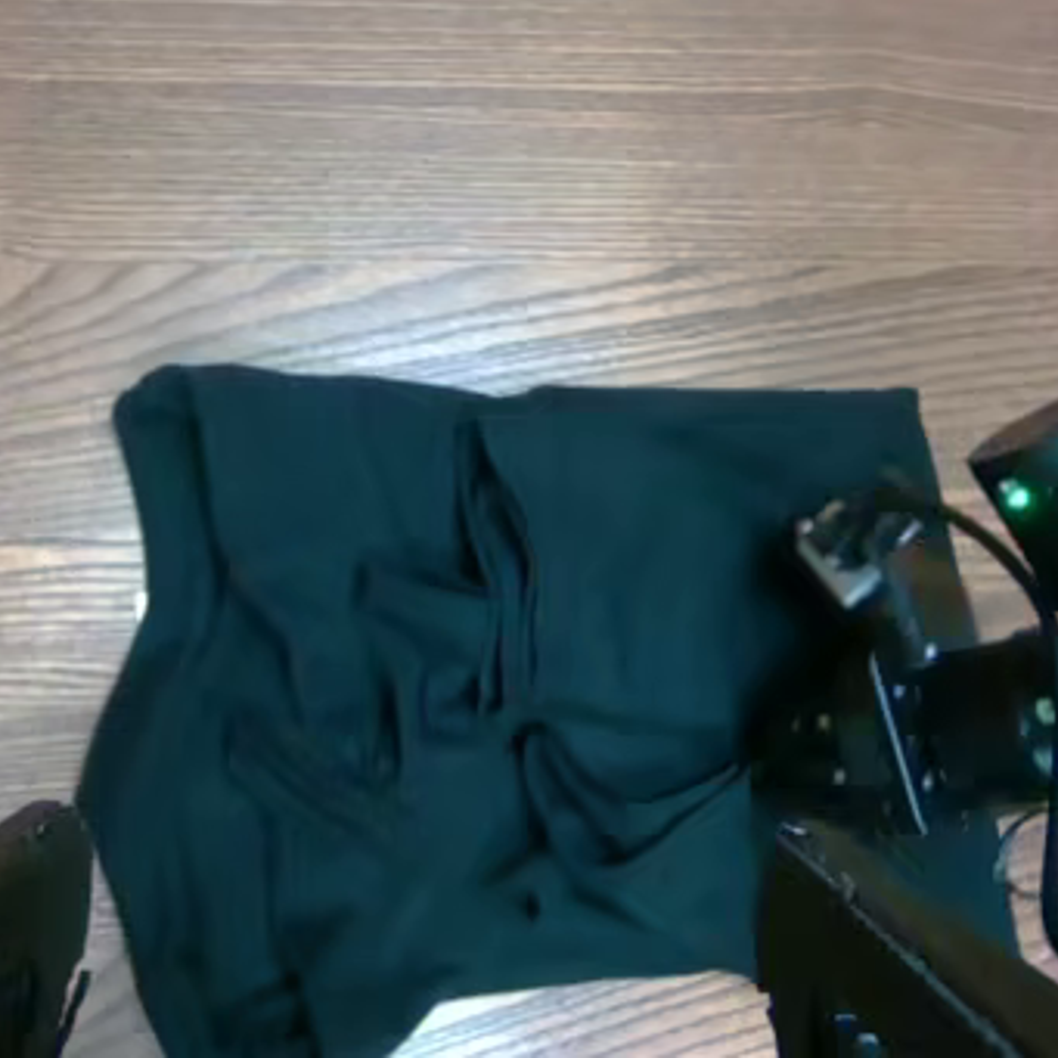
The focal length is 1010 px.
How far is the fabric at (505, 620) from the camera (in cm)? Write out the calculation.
Actual size ≈ 25.3 cm
Opposite edges: (493, 989), (513, 397)
Apparent size = sqrt((513 - 493)^2 + (989 - 397)^2) = 592 px
Depth = focal length * actual size / apparent size = 1010 * 25.3 / 592 = 43.2 cm
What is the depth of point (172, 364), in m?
0.44
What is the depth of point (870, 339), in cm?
51.1
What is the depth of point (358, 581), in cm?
42.5
